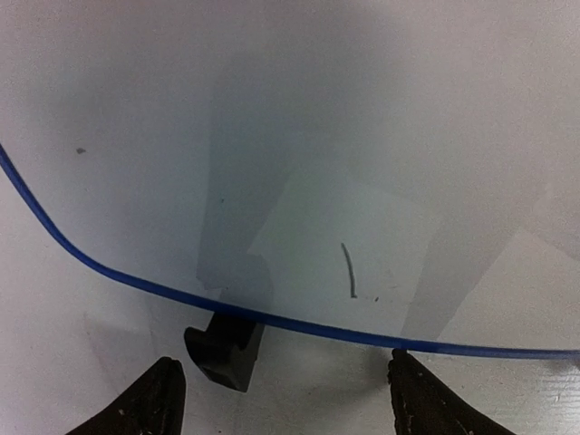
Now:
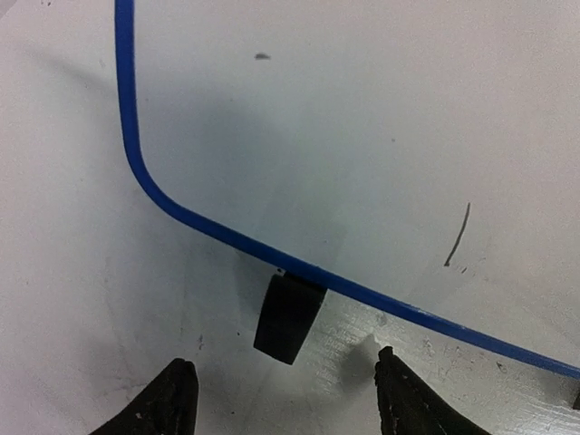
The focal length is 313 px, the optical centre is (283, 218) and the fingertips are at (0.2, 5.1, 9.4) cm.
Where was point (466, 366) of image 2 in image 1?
[451, 367]
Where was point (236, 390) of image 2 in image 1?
[216, 414]
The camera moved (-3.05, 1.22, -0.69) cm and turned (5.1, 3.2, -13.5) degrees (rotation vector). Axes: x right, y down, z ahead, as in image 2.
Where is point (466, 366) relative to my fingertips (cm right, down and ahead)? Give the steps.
In image 1: (451, 367)
Lens distortion: too large to triangulate
Depth by eye ≈ 9.7 cm
Right of the camera ≈ 7.1 cm
Down from the camera ≈ 5.7 cm
Offset = (right, down, depth) − fingertips = (7.1, 5.7, 9.7) − (0.2, 5.1, 9.4) = (6.9, 0.6, 0.3) cm
Between the fingers? no
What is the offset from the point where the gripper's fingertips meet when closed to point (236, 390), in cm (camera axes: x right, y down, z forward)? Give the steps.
In image 1: (216, 414)
Lens distortion: too large to triangulate
Depth by eye ≈ 9.8 cm
Right of the camera ≈ -1.7 cm
Down from the camera ≈ 6.0 cm
Offset = (right, down, depth) − fingertips = (-1.7, 6.0, 9.8) − (0.2, 5.1, 9.4) = (-1.9, 0.9, 0.4) cm
Between the fingers? yes
